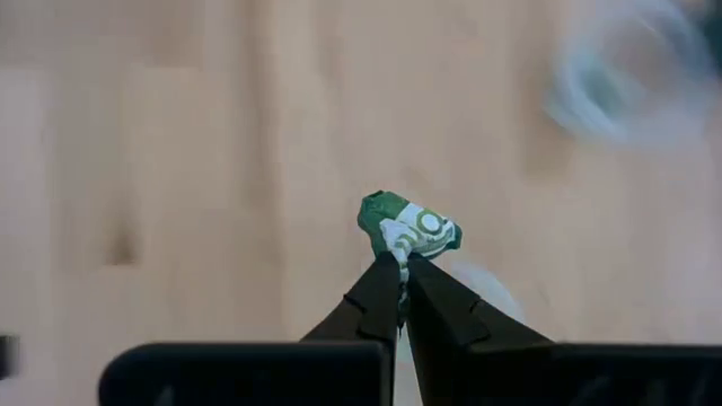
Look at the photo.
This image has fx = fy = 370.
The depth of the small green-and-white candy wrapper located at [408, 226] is 11.2 centimeters.
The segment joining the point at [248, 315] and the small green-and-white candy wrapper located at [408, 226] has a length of 17.3 centimeters.
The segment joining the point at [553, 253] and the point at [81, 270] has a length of 33.1 centimeters.
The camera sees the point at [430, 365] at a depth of 7.7 centimeters.
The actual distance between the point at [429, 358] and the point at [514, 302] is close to 22.5 centimeters.
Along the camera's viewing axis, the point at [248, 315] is 24.2 centimeters out.
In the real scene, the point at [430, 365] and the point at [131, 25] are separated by 27.6 centimeters, point to point.
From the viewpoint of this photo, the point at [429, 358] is 7.7 centimeters away.
